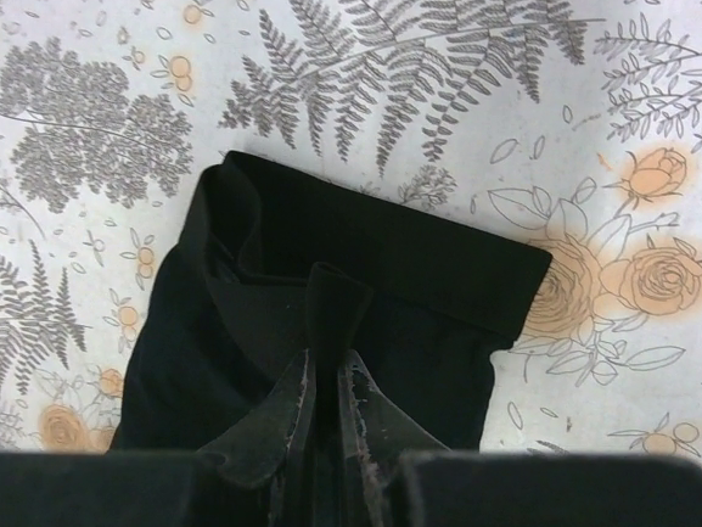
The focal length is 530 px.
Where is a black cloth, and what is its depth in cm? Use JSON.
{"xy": [399, 279], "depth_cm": 21.6}
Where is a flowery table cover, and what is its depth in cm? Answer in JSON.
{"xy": [611, 129], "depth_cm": 19.6}
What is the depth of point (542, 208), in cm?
20.9
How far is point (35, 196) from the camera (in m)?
0.297
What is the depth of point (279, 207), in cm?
23.0
